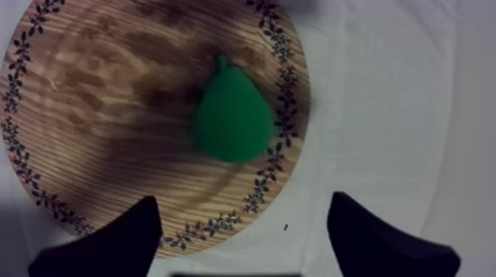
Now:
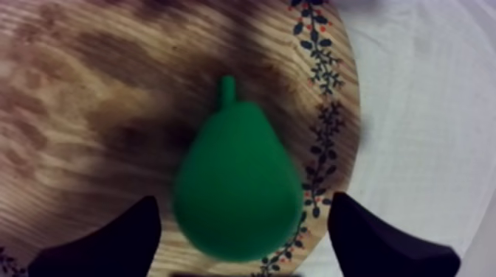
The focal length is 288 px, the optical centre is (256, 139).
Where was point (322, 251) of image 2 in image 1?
[299, 180]
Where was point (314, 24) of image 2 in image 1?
[271, 20]
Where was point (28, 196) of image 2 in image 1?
[84, 147]
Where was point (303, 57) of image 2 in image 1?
[266, 40]
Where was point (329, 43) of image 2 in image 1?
[282, 31]
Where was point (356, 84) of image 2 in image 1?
[302, 54]
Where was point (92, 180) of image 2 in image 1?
[135, 129]
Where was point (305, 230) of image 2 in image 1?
[283, 157]
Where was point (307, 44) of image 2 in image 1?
[268, 32]
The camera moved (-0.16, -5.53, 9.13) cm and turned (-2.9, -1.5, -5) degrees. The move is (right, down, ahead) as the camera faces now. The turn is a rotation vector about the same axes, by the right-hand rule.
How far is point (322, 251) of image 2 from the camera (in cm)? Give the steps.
Match in image 1: (299, 180)
Lens distortion: too large to triangulate
Depth by eye ≈ 20.6 cm
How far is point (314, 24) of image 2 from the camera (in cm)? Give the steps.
Match in image 1: (271, 20)
Lens distortion: too large to triangulate
Depth by eye ≈ 14.7 cm
